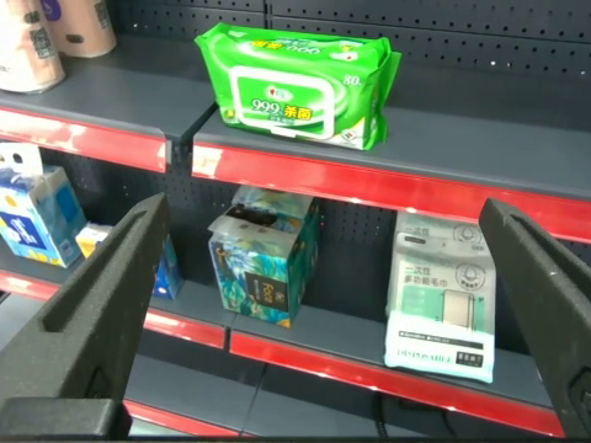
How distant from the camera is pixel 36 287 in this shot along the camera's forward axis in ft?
2.541

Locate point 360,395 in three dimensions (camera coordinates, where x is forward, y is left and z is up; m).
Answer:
(0.956, -0.155, -0.416)

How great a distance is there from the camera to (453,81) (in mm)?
573

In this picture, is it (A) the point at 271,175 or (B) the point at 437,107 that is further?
(B) the point at 437,107

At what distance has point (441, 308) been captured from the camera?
0.660 metres

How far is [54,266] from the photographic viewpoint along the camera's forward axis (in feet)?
2.605

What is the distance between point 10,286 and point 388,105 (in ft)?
2.559

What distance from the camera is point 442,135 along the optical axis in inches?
18.13

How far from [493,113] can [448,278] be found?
0.923 ft

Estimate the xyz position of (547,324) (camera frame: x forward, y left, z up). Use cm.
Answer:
(9.9, -6.2, -2.5)

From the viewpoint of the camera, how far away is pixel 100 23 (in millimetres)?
600

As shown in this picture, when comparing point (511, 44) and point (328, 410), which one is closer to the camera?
point (511, 44)

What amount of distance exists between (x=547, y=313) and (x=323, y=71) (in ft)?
1.073

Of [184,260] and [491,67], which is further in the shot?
[184,260]

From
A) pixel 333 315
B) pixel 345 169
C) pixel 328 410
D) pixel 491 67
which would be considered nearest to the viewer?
pixel 345 169

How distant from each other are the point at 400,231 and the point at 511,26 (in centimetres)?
34.7

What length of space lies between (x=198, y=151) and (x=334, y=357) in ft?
1.334

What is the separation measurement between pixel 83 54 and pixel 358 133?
1.490 feet

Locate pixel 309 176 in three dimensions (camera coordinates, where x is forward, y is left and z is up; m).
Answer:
(0.429, -0.016, 0.047)

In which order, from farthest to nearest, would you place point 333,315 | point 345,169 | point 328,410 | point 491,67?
1. point 328,410
2. point 333,315
3. point 491,67
4. point 345,169

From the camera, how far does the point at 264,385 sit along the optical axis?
3.180ft

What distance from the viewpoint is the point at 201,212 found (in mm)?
826

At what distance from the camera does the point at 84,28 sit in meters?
0.589
